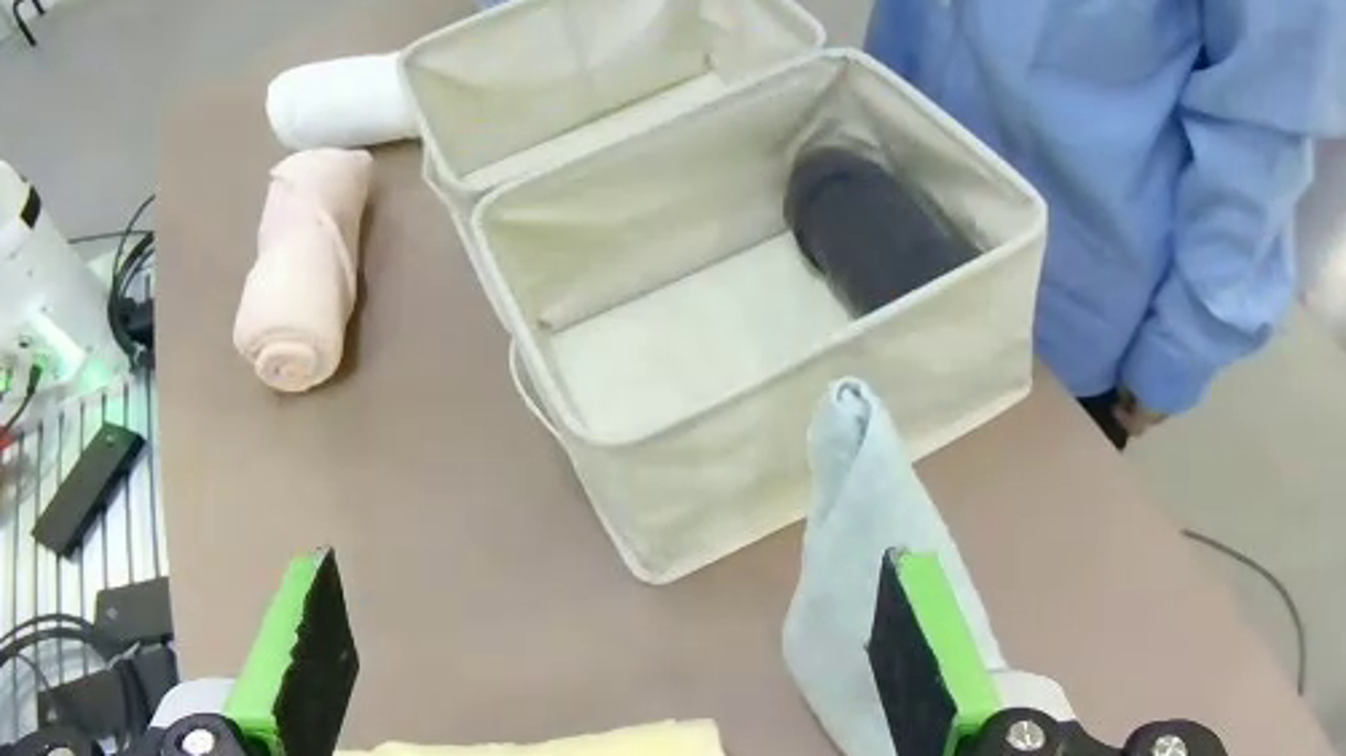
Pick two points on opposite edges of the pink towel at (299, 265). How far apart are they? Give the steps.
Real size ~ 7.8 cm
Endpoints: (257, 255), (356, 279)
Apparent size = sqrt((356 - 257)**2 + (279 - 255)**2) = 102 px
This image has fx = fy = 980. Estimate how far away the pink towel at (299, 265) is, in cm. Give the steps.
Distance = focal length * real size / apparent size = 980 * 7.8 / 102 = 74.9 cm
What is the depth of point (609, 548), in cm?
57.5
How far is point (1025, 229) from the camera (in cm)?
49.6
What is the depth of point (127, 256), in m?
1.09
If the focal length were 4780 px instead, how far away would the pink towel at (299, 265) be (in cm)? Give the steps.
Distance = focal length * real size / apparent size = 4780 * 7.8 / 102 = 365.5 cm
